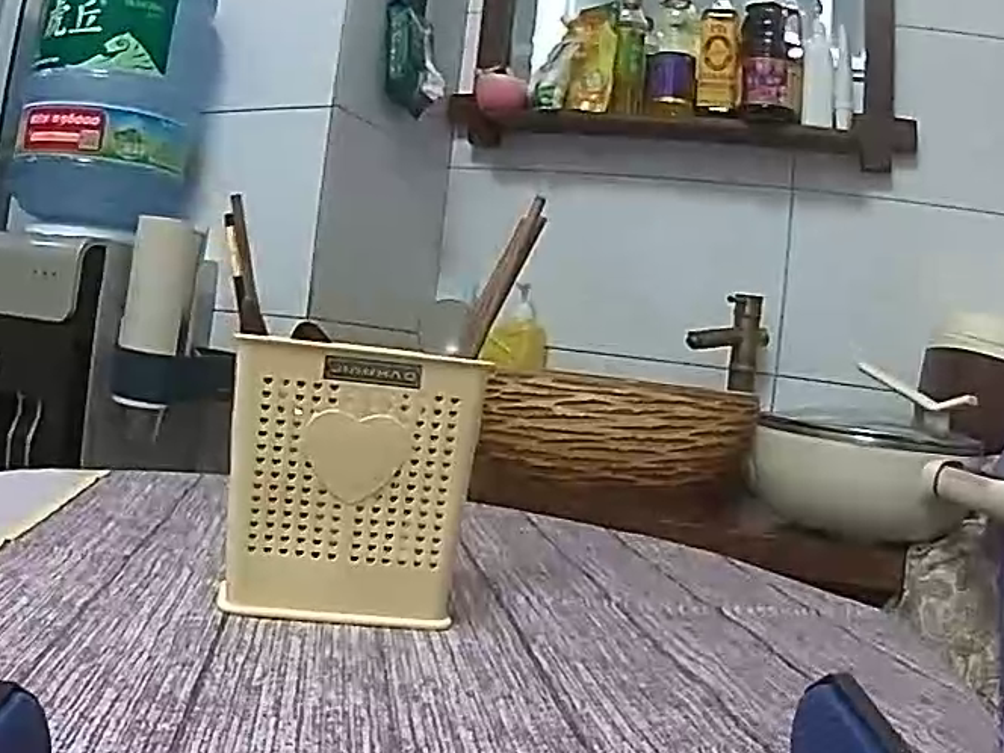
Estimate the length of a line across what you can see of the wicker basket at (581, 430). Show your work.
Actual size ≈ 12.3 cm
Edges: (611, 483), (623, 380)
Size in the image = √((623 − 611)² + (483 − 380)²) = 104 px
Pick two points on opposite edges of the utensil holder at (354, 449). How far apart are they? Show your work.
Actual size ≈ 13.1 cm
Edges: (230, 473), (465, 497)
Size in the image = √((465 − 230)² + (497 − 473)²) = 236 px
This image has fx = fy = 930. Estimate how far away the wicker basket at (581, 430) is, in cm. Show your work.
Distance from the camera = focal length × actual size / size in the image = 930 × 12.3 / 104 = 110.0 cm
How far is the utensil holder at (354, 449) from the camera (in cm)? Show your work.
Distance from the camera = focal length × actual size / size in the image = 930 × 13.1 / 236 = 51.6 cm
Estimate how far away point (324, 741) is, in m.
0.355
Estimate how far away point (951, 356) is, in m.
1.084
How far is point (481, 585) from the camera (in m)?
0.635
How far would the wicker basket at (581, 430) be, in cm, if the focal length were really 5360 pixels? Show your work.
Distance from the camera = focal length × actual size / size in the image = 5360 × 12.3 / 104 = 633.9 cm
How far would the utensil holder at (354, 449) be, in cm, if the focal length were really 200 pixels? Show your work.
Distance from the camera = focal length × actual size / size in the image = 200 × 13.1 / 236 = 11.1 cm
